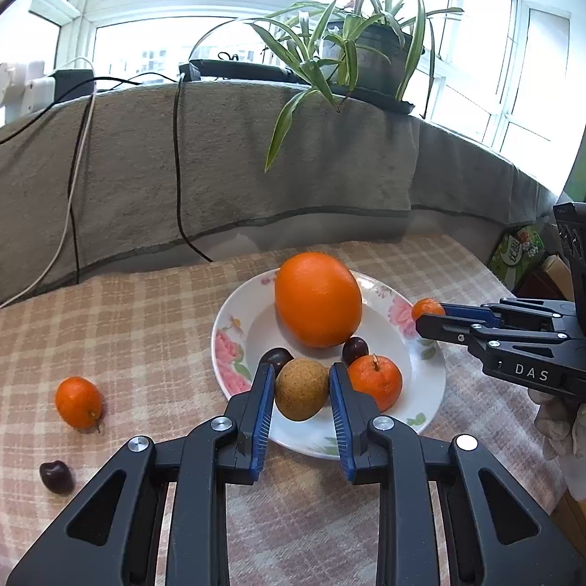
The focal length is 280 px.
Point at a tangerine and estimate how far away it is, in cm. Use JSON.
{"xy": [78, 401], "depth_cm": 12.8}
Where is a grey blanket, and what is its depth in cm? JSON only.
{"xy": [363, 159], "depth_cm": 30.9}
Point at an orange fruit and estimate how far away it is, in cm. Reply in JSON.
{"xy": [318, 299], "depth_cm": 19.2}
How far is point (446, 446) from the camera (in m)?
0.07
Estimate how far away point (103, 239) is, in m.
0.24
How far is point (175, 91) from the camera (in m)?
0.18
